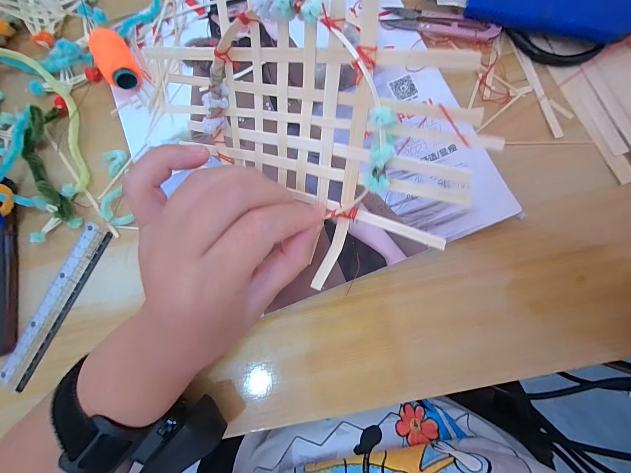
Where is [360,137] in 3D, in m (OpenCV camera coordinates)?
(0.022, -0.048, 0.137)

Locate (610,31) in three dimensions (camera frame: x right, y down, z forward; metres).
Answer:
(0.229, -0.160, 0.222)

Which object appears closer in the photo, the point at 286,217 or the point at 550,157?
the point at 286,217

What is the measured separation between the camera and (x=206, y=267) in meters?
0.12

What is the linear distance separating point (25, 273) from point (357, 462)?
34.5 cm

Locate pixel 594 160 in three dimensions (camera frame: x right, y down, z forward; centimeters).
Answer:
(22.8, -6.2, 23.2)

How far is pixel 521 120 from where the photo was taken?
0.24m

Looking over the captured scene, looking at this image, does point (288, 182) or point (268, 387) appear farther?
point (268, 387)

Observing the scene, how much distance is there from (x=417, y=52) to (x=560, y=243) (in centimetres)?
20.0

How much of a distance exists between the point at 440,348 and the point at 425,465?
7.9cm

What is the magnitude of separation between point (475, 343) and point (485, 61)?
24.1 centimetres

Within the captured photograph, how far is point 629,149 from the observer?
22.6 cm

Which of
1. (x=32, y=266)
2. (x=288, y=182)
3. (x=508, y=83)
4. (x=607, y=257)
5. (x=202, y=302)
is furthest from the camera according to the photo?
(x=32, y=266)

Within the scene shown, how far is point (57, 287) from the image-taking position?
26.1 centimetres

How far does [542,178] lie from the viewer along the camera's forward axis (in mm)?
234

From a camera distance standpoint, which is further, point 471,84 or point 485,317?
point 471,84

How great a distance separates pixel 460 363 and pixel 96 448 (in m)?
0.25

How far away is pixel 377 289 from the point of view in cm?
23.6

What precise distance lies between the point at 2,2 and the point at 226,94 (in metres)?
0.33

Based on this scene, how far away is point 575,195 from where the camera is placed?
0.23 meters

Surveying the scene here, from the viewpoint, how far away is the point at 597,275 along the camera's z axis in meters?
0.22

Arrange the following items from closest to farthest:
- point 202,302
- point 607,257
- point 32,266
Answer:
1. point 202,302
2. point 607,257
3. point 32,266

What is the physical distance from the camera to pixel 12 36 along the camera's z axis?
11.85 inches
